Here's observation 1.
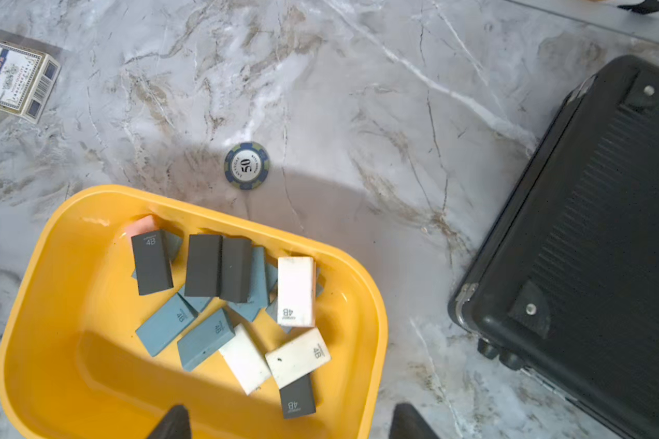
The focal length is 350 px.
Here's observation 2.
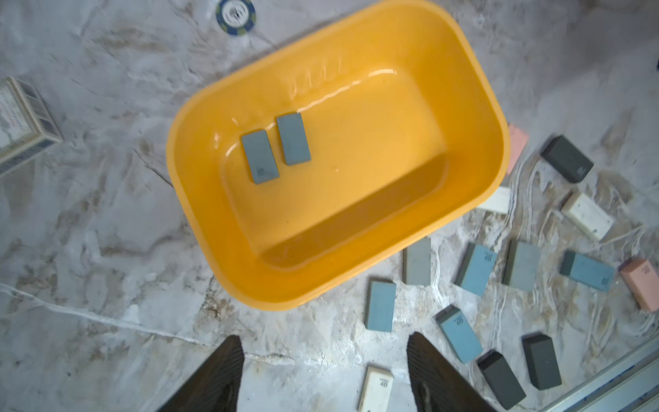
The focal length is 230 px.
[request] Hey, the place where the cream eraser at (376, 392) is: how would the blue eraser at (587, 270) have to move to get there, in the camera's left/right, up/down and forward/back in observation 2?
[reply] 21.5 cm left, then 10.5 cm down, then 1.3 cm back
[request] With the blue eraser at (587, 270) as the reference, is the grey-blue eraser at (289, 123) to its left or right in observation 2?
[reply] left
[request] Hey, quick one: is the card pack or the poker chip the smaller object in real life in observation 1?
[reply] the poker chip
